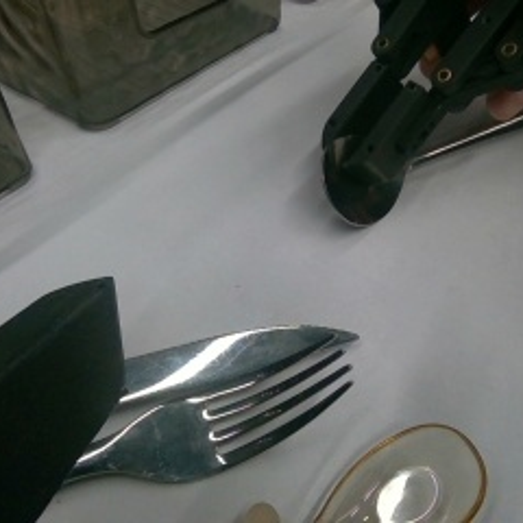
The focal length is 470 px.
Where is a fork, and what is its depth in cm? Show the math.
Location: (171, 449)
Edge pixels: (198, 397), (220, 468)
Size in the image = sqrt((220 - 198)^2 + (468 - 397)^2) = 74 px
Actual size: about 2.0 cm
Depth = focal length * actual size / size in the image = 470 * 2.0 / 74 = 12.7 cm
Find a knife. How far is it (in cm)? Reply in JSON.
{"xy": [219, 362], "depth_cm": 14.5}
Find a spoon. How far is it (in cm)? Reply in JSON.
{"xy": [362, 199], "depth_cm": 17.7}
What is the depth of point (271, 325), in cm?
15.7
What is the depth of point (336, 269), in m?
0.176
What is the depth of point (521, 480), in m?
0.132
